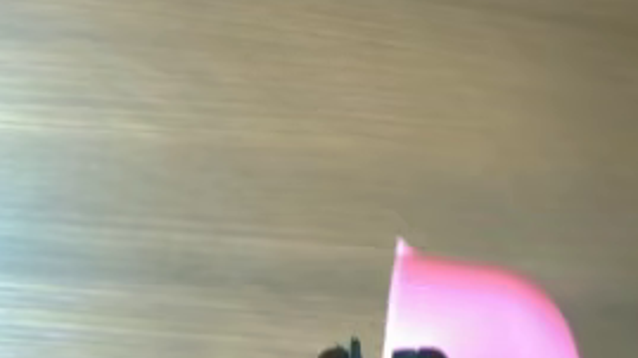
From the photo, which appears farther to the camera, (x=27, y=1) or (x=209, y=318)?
(x=27, y=1)

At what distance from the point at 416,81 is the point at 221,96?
0.080 metres

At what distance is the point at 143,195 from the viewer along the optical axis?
0.309 metres

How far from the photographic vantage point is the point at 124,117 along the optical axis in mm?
315

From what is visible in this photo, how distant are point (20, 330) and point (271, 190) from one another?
0.343ft

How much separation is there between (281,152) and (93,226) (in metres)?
0.077

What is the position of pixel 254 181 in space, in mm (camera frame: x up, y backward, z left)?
(0, -310, 24)

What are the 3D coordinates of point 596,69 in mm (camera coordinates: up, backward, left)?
(47, -321, -120)

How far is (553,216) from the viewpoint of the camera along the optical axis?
12.15 inches

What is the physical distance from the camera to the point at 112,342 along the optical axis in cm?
29.8

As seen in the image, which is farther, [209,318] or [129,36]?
[129,36]

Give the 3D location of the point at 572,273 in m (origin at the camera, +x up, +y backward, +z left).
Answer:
(-0.038, -0.304, -0.102)

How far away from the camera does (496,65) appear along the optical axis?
0.321m

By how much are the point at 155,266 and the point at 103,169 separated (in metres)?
0.044

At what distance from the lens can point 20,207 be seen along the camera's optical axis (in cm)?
30.7

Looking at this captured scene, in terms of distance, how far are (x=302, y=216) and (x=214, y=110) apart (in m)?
0.056

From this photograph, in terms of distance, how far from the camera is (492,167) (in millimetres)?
312

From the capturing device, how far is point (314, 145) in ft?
1.028

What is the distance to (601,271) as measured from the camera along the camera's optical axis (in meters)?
0.305

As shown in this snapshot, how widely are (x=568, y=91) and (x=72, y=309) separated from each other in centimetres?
21.6
